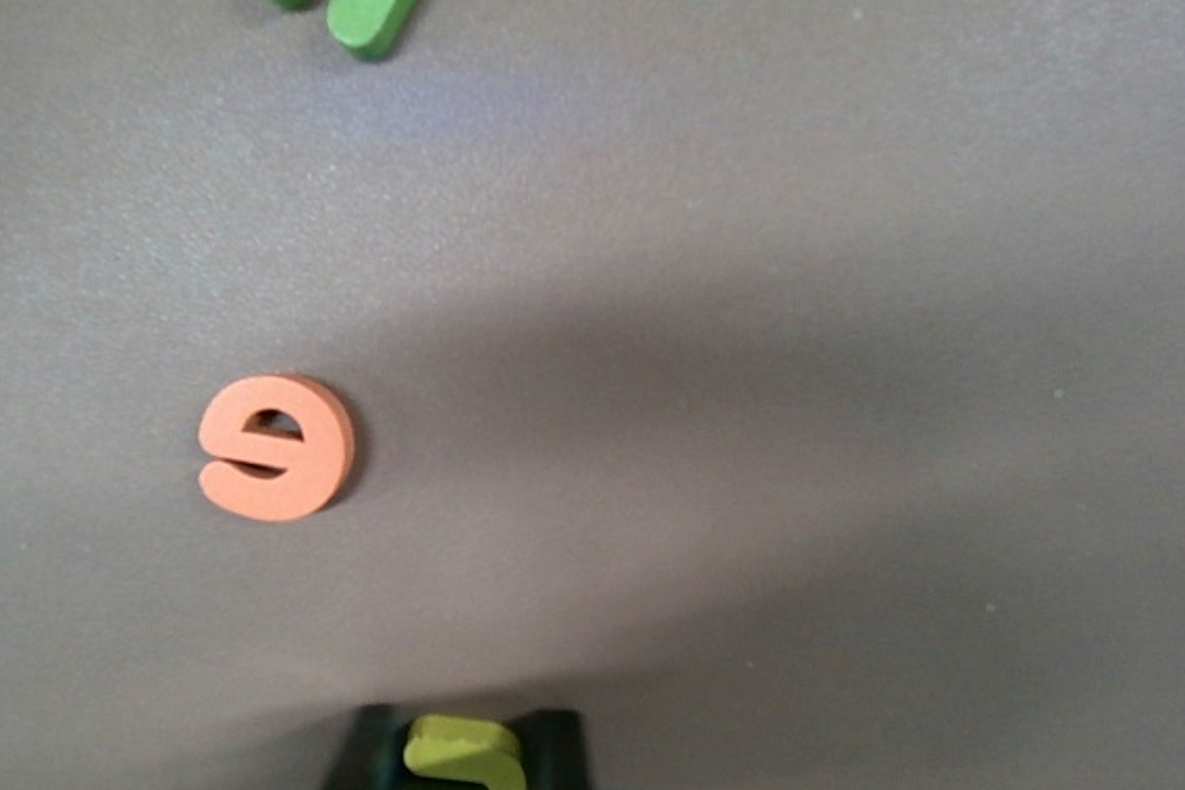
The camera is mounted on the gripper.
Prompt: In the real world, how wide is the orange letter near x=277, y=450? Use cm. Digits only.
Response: 3

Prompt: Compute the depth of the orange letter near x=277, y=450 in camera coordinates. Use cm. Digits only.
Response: 14

